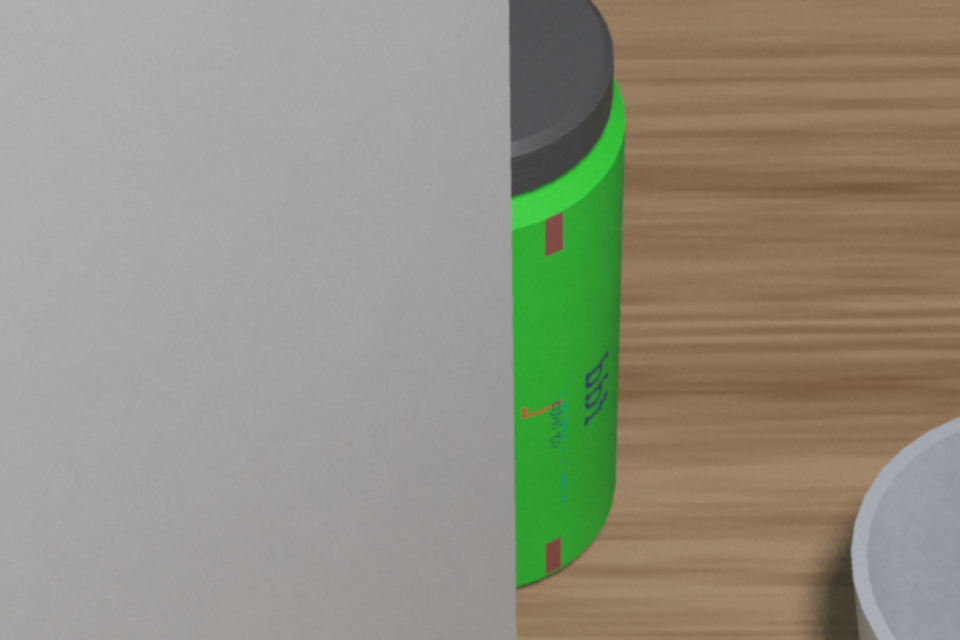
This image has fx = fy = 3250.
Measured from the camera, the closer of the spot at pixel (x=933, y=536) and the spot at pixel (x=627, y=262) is the spot at pixel (x=933, y=536).
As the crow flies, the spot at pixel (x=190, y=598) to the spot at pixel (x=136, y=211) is 10 cm.
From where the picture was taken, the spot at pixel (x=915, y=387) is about 78 cm away.
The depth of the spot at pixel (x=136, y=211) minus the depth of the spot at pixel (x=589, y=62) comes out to -15 cm.
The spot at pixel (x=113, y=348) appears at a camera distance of 51 cm.
